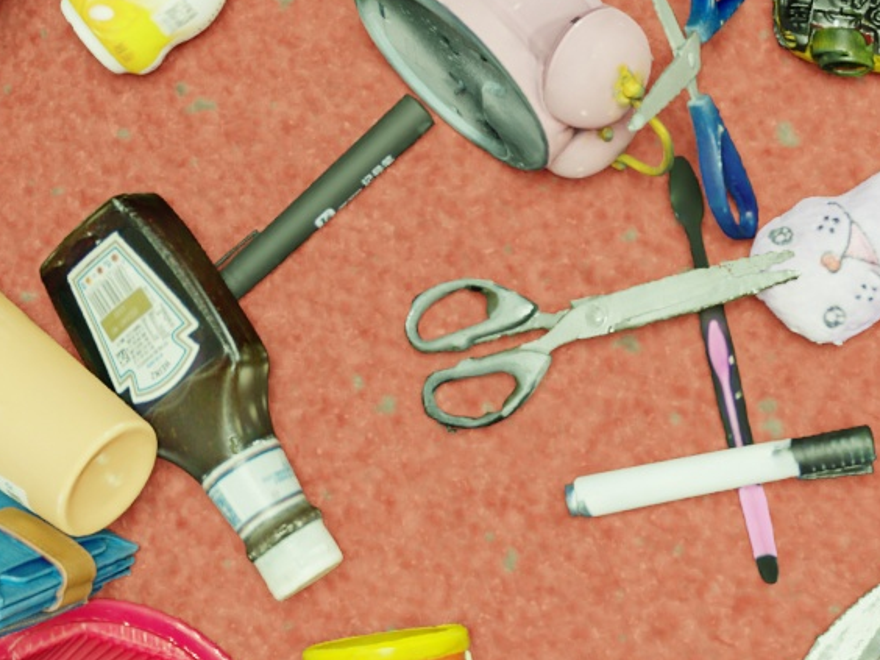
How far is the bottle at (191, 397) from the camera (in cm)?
66.0
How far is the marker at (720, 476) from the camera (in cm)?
60.8
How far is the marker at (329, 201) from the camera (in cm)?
68.2
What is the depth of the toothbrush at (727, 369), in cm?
62.9
